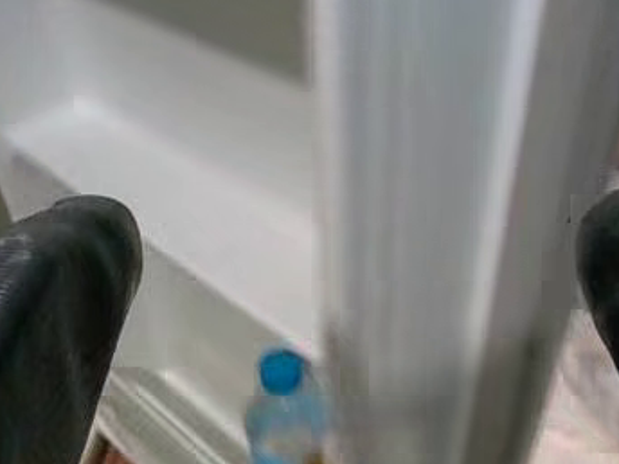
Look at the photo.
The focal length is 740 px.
am i right that the spot at (49, 105) is further from camera than the spot at (364, 220)
yes
What distance is the small blue-capped bottle near (279, 419) from the camera at in centimeters?
51.1 cm
nearer the camera? the spot at (148, 51) or the spot at (607, 322)
the spot at (607, 322)
From where the camera stands, is the spot at (62, 123) or the spot at (260, 232) closer?
the spot at (260, 232)
Quick one: depth of the spot at (67, 18) in centimeters?
51.1 cm
dist the spot at (67, 18) to the small blue-capped bottle near (279, 419) in centimeters?
31.7 cm
Based on this photo, what's the distance between the spot at (62, 123) and the spot at (49, 105) in centimeters?
1.6 cm
